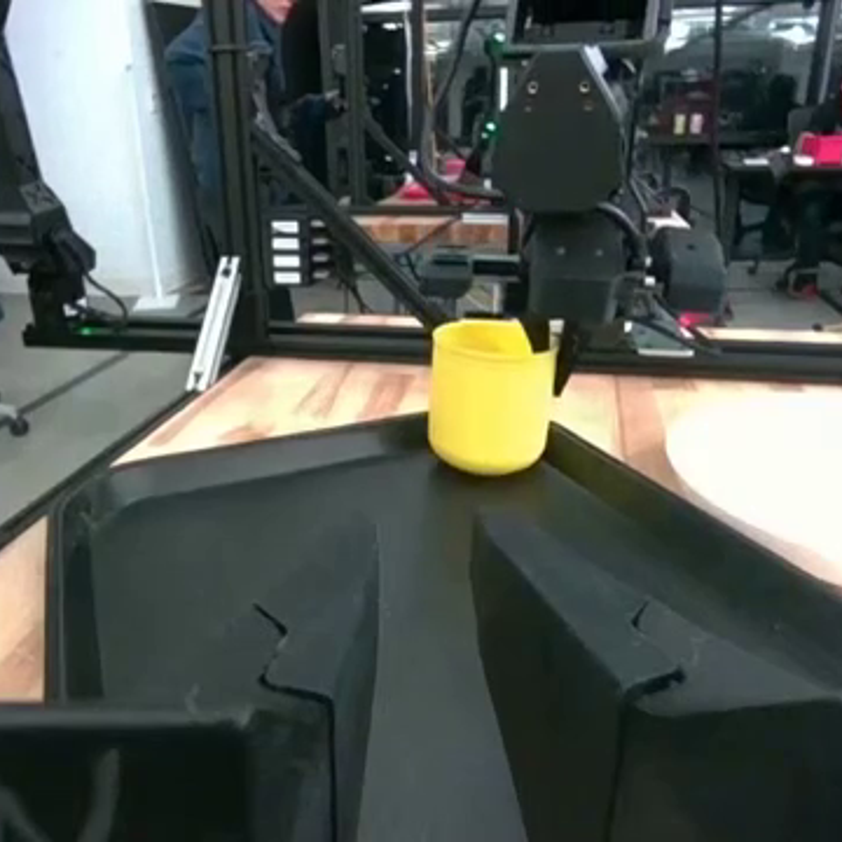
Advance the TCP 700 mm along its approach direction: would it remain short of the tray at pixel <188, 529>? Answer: no
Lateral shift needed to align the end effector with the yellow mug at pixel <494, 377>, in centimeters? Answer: 7.0 cm right
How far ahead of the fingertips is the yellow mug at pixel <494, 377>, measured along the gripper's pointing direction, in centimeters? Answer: 38.3 cm
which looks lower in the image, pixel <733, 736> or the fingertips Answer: pixel <733, 736>
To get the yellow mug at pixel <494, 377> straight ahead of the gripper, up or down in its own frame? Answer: down
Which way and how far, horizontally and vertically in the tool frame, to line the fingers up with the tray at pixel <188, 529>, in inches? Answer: 4.9 in left, 6.8 in down
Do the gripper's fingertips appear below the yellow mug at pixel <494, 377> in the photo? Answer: yes
